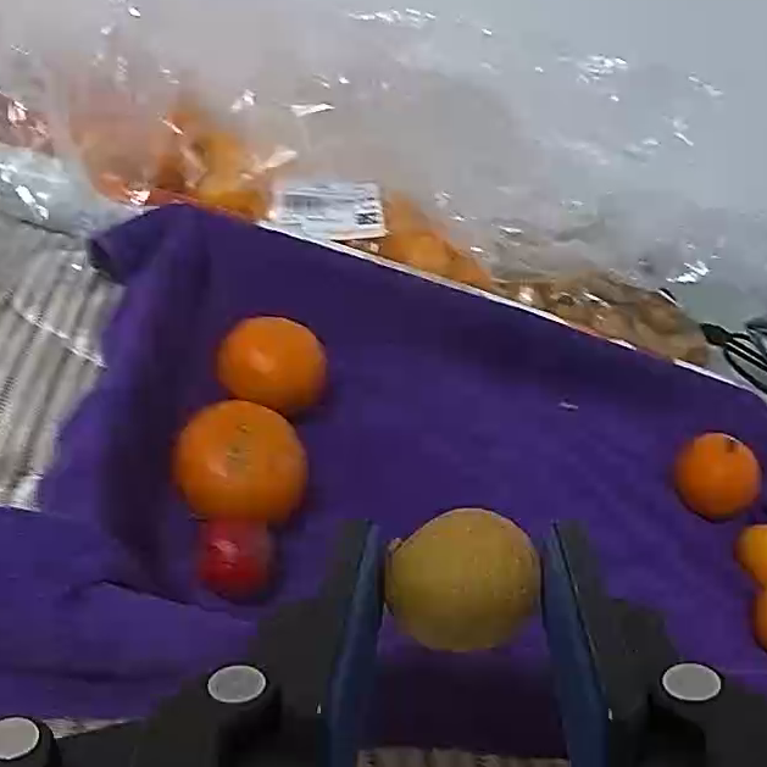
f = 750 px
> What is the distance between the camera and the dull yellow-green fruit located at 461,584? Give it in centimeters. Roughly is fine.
12 cm
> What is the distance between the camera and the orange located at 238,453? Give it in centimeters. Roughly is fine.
21 cm
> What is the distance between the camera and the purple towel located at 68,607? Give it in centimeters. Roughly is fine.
14 cm
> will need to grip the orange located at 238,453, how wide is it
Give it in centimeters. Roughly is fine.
4 cm
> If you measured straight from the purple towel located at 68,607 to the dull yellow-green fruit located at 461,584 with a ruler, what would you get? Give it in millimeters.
86 mm
